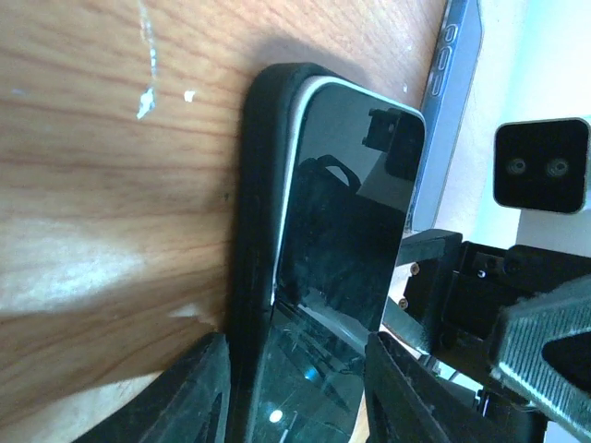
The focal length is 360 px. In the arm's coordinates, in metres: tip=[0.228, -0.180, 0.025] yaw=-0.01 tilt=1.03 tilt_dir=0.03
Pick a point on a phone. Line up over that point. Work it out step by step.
Phone: pixel (346, 231)
Where the gripper would land: (285, 349)
Offset right in the image ~ 0.026 m
Offset up in the image ~ 0.025 m
Image right, in the arm's axes = (cos(yaw), sin(yaw)) = (cos(-0.01), sin(-0.01)) = (1.000, -0.010)
Image up, in the arm's axes = (-sin(yaw), cos(yaw)) = (0.010, 1.000)
Move = offset right * image right + offset up * image up = 0.026 * (1.000, -0.010) + 0.025 * (0.010, 1.000) = (0.026, 0.025) m
Goal = tip + move = (0.228, -0.180) + (0.026, 0.025) = (0.254, -0.155) m
Distance to move = sqrt(0.026**2 + 0.025**2) = 0.036 m
Lined up before moving (within 0.02 m)? 0.036 >= 0.02, so no
